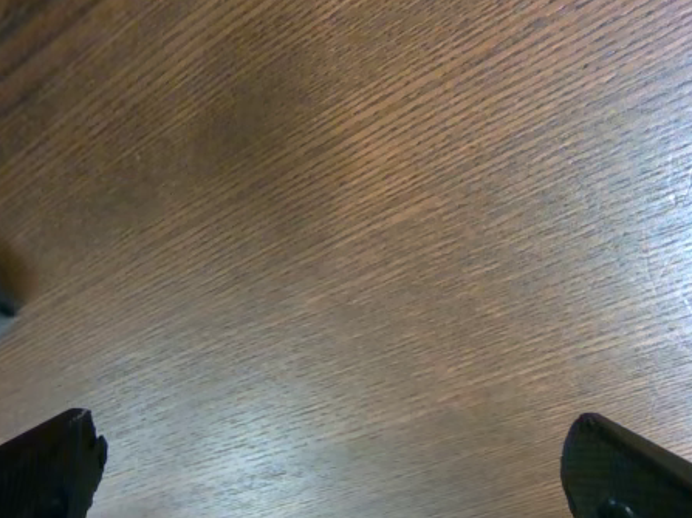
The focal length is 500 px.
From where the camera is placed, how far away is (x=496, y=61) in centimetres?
14.7

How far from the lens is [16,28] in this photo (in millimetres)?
168

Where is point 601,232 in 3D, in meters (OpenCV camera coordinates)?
(0.081, -0.008, 0.161)

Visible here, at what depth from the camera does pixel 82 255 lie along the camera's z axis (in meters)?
0.200

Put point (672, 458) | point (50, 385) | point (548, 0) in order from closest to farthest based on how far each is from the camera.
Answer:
1. point (672, 458)
2. point (548, 0)
3. point (50, 385)

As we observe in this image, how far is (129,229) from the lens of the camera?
191mm

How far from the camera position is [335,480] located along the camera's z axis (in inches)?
8.76

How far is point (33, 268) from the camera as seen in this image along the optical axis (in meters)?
0.207

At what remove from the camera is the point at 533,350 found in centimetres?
18.1

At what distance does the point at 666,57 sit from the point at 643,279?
0.221 ft

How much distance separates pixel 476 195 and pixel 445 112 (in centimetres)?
2.9

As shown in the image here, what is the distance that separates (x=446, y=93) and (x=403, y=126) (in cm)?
1.6

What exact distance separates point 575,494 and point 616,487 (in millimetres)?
14

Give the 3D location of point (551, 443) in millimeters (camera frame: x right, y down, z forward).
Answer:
(79, 71, 195)

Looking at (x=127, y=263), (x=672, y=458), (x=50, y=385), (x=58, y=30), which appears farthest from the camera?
(x=50, y=385)

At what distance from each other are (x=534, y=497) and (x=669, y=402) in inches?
2.56

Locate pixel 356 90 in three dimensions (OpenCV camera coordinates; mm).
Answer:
(3, -53, 157)

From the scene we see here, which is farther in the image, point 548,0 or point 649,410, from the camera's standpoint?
point 649,410

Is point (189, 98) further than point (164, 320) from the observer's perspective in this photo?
No

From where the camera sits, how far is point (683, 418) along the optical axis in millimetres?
181

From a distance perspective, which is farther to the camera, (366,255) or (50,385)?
(50,385)

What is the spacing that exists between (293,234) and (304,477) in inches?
4.58

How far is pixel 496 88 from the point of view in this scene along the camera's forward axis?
15.0cm
